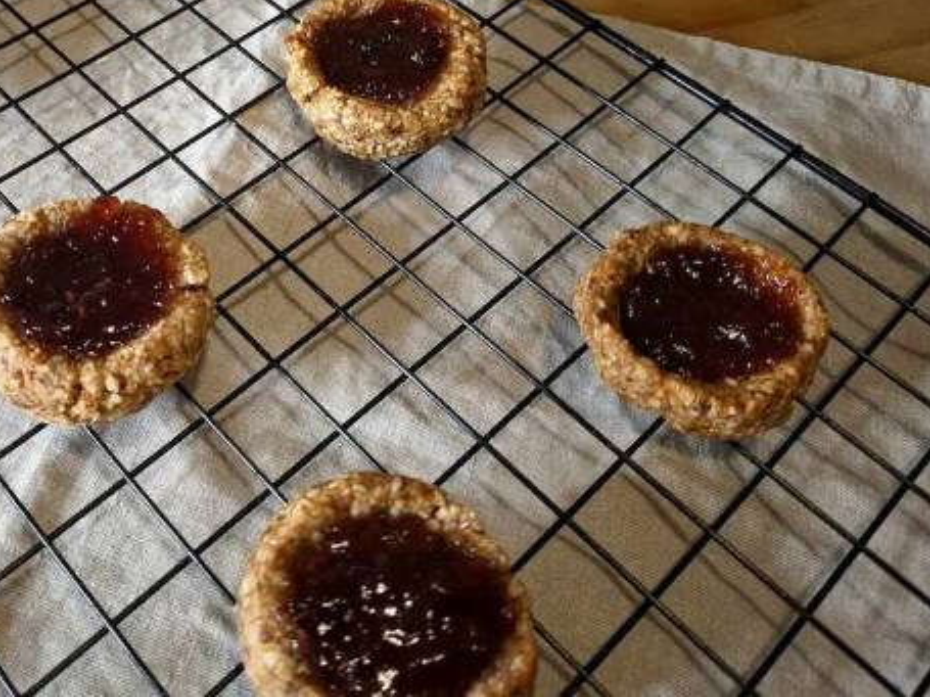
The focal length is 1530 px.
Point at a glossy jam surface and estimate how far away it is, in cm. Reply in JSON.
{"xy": [708, 313], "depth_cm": 31.6}
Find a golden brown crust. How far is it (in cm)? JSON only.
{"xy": [683, 391], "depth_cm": 30.0}
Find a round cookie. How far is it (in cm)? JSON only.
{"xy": [86, 307], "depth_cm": 31.2}
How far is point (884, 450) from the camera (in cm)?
31.3
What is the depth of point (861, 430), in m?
0.315
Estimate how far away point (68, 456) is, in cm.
31.5
